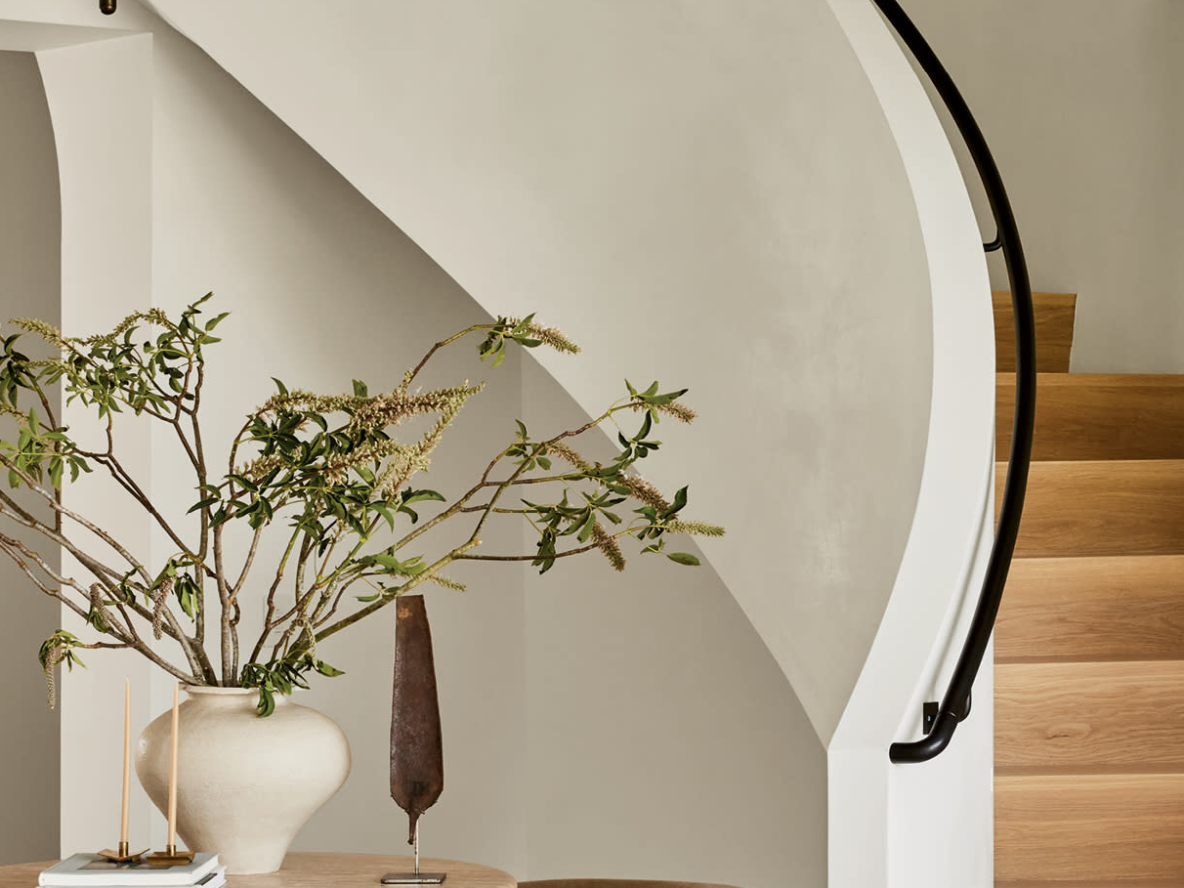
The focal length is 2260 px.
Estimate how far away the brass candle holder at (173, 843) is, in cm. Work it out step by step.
Edges: (179, 684), (145, 863)
Real size ≈ 30.7 cm
Apparent size = √((179 - 145)² + (863 - 684)²) = 182 px
Depth = focal length × real size / apparent size = 2260 × 30.7 / 182 = 381.2 cm
